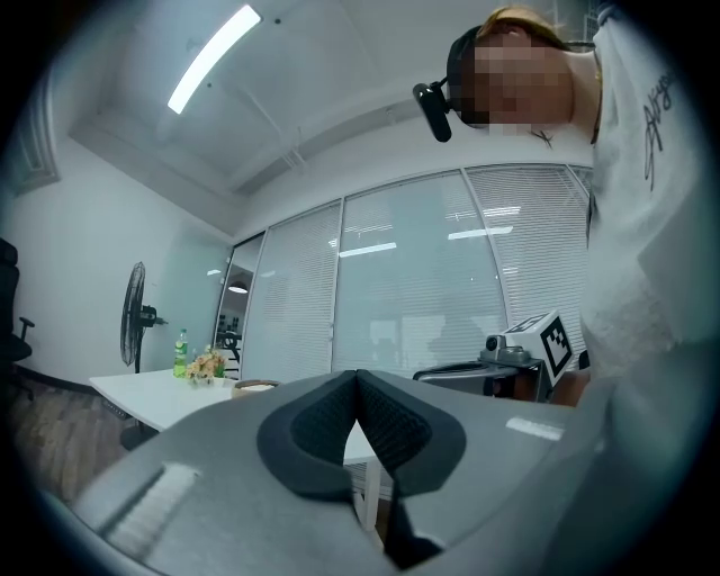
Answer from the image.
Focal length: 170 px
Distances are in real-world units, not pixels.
| point-to-point distance the point at (316,304)–the point at (219,294) | 1.89m |
| depth of the point at (491,226) | 0.92m |
| the point at (316,304) z-depth | 1.30m |
| camera proximity the point at (219,294) vs the point at (420,239) | the point at (420,239) |
| range to the point at (340,163) | 1.76m |
| nearer to lens (the point at (263,358) / the point at (242,172)) | the point at (263,358) |
